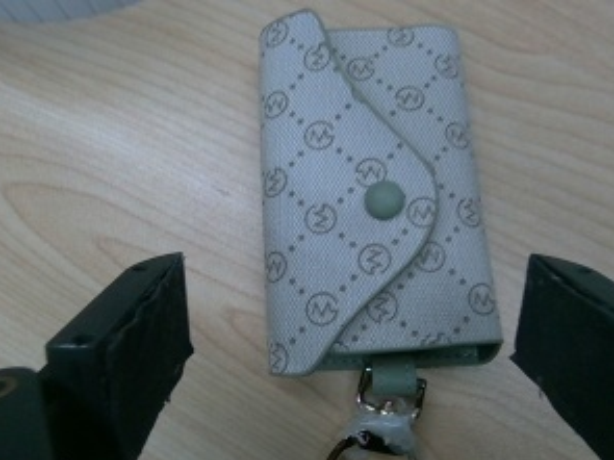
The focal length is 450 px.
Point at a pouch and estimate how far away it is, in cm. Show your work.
Pixel: (373, 198)
Edges: (263, 194), (477, 184)
Apparent size = √((477 - 263)² + (194 - 184)²) = 214 px
Actual size ≈ 6.0 cm
Depth = focal length · actual size / apparent size = 450 · 6.0 / 214 = 12.6 cm
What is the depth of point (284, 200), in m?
0.12
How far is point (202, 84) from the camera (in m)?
0.16
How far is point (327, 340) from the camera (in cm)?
11.5
